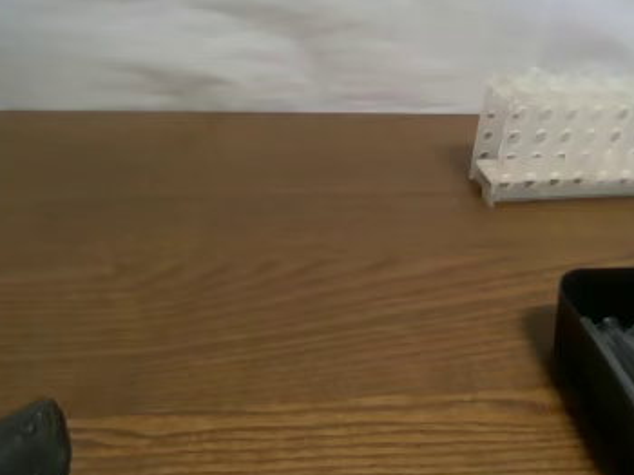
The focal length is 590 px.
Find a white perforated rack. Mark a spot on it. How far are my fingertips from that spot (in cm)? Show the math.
Where the fingertips would meet: at (352, 437), depth ≈ 9.7 cm
White perforated rack: at (585, 136), depth ≈ 45.8 cm
Ahead = object depth - fingertip depth = 45.8 - 9.7 = 36.1 cm
Right of the fingertips ≈ 18.3 cm
Down from the fingertips ≈ -10.2 cm
Total distance = sqrt(ahead^2 + right^2 + down^2) = sqrt(36.1^2 + 18.3^2 + (-10.2)^2) = 41.7 cm
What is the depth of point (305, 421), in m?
0.292
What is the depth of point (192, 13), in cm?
55.8
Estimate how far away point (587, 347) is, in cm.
29.8
